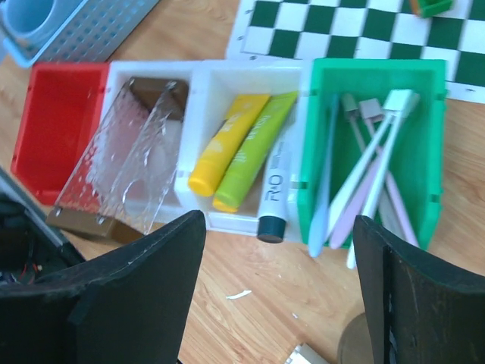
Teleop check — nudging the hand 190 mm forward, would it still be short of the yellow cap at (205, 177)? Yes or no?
no
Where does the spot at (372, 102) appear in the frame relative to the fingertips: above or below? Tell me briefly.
The spot at (372, 102) appears above the fingertips in the frame.
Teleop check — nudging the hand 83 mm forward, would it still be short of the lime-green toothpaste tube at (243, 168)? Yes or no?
yes
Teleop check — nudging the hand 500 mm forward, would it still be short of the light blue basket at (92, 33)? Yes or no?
no
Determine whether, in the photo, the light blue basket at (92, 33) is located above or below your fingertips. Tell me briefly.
In the photo, the light blue basket at (92, 33) is above the fingertips.
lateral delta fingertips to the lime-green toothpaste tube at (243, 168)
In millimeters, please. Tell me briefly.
42 mm left.
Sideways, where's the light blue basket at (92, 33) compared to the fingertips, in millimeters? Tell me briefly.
About 260 mm left, I think.
